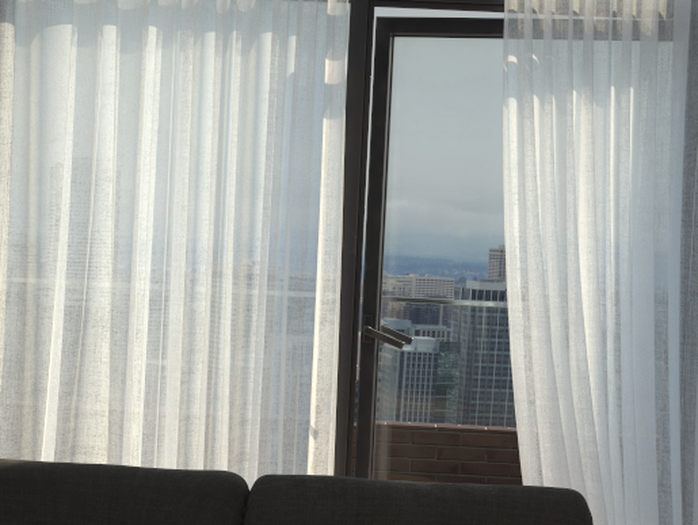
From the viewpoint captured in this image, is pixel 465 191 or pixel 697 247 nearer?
pixel 697 247

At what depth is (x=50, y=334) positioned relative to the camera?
3874mm

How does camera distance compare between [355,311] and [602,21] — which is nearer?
[602,21]

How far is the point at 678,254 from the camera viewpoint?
3.65 m

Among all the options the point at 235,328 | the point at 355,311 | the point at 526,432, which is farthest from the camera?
the point at 355,311

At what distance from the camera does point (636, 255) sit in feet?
12.1

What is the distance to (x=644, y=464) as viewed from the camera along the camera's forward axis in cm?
364

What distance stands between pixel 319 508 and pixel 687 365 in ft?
6.19

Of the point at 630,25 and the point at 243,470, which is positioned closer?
the point at 630,25

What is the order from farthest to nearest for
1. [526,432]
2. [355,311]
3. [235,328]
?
1. [355,311]
2. [235,328]
3. [526,432]

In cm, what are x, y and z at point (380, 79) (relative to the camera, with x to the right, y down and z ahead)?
(11, -63, 415)

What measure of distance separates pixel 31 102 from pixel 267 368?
1105 millimetres

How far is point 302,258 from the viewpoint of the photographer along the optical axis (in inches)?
147

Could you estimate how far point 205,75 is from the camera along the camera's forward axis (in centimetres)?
385

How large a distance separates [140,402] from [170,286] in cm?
38

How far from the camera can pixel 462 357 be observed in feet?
13.6

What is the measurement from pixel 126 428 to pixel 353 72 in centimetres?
135

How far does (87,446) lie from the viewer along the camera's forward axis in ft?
12.8

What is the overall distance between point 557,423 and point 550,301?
375mm

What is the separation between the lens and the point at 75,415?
3857 mm

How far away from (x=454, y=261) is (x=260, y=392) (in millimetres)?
863

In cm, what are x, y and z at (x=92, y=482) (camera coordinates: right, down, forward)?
(-48, 41, 225)

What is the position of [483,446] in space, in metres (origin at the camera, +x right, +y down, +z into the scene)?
(0.46, 0.64, 4.14)
